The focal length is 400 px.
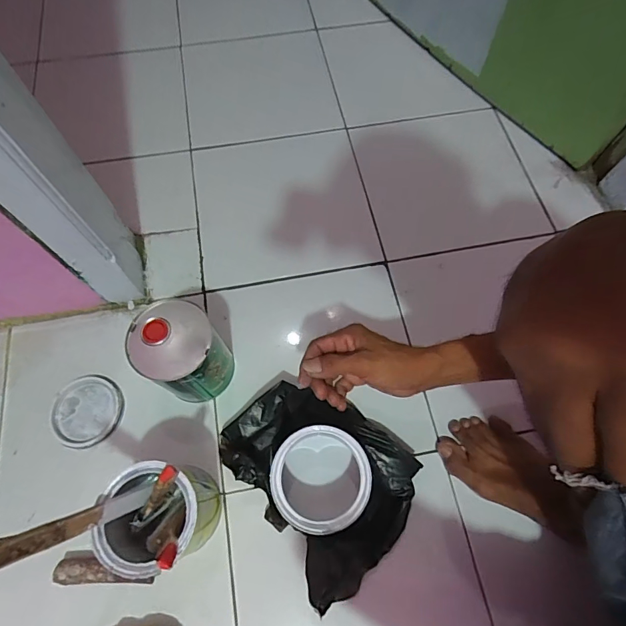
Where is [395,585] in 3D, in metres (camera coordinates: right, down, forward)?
(0.155, 0.513, 0.758)

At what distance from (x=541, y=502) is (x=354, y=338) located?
1.009ft

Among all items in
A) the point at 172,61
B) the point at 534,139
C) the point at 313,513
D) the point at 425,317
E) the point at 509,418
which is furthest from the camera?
the point at 172,61

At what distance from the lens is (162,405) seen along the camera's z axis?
22.47 inches

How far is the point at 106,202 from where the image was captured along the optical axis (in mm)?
572

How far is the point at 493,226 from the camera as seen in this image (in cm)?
79.2

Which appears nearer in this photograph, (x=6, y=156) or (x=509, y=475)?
(x=6, y=156)

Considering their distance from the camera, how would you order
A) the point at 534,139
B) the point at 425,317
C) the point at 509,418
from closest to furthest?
the point at 509,418 < the point at 425,317 < the point at 534,139

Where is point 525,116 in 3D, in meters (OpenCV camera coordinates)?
(0.369, -0.342, 0.699)

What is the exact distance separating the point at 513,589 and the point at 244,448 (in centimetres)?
37.0

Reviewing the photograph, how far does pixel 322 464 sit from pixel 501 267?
417 millimetres

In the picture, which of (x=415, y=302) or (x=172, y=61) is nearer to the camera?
(x=415, y=302)

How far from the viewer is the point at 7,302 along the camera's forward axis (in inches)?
22.44

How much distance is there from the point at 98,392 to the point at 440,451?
48.4 cm

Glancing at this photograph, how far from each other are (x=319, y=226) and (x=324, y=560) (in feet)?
1.73

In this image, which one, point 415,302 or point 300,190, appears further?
point 300,190

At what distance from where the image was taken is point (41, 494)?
0.54m

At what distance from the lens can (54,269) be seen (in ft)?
1.72

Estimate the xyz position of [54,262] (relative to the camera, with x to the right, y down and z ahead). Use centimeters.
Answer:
(-32.8, -6.5, 51.2)

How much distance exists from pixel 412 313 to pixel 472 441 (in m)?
0.20

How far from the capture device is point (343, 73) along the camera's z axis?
0.87 metres

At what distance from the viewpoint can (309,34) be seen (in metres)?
0.86

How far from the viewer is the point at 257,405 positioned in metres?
0.54
